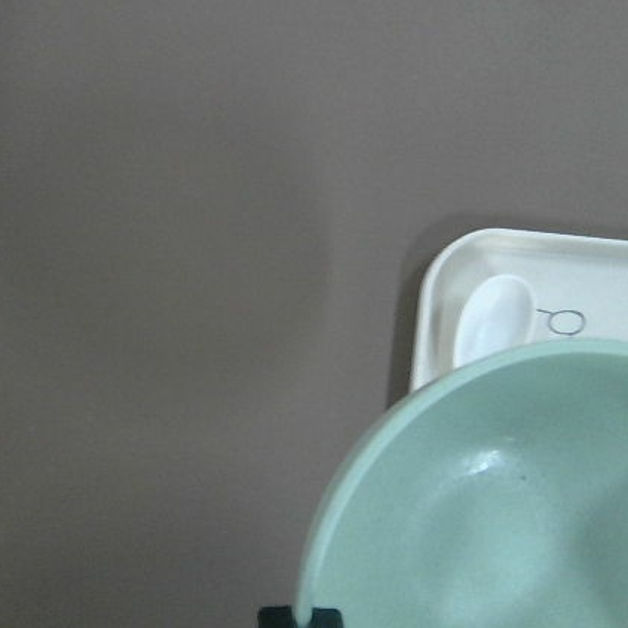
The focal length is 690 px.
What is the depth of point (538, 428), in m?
0.20
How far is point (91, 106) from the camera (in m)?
0.31
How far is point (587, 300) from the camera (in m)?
0.34
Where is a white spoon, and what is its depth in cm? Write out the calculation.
Pixel: (496, 319)
Endpoints: (457, 328), (534, 300)
Size in the image = sqrt((534 - 457)**2 + (328 - 300)**2) = 82 px
Actual size ~ 3.7 cm
Depth = focal length * actual size / size in the image = 690 * 3.7 / 82 = 31.1 cm
